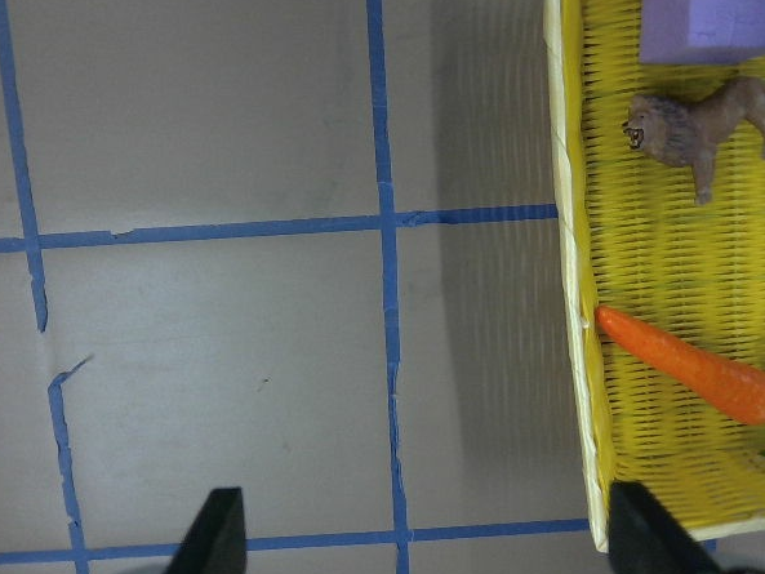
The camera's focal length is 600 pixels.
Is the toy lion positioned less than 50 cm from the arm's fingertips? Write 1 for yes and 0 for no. 1
